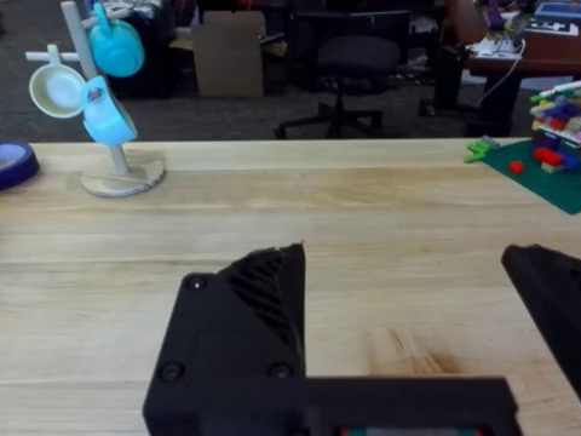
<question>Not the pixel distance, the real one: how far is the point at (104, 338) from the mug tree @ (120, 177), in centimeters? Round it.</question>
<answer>26cm</answer>
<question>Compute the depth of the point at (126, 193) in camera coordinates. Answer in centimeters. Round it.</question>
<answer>55cm</answer>
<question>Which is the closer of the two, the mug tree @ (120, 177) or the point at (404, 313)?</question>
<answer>the point at (404, 313)</answer>
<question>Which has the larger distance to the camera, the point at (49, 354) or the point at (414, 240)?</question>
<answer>the point at (414, 240)</answer>
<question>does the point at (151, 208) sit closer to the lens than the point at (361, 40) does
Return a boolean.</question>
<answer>true</answer>
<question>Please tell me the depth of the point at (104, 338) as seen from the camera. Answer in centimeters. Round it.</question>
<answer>37cm</answer>
